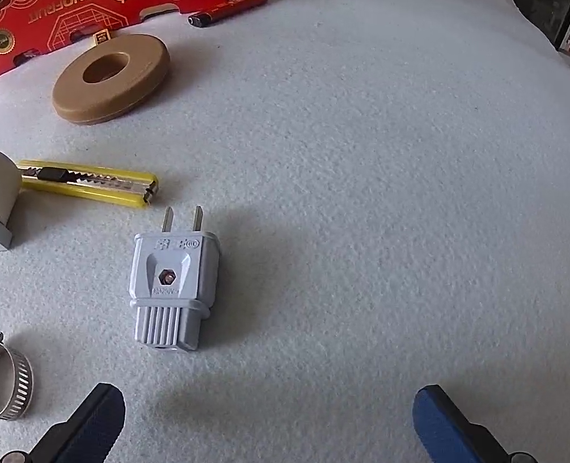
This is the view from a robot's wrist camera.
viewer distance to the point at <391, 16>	10 inches
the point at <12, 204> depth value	6 inches
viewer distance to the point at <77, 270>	5 inches
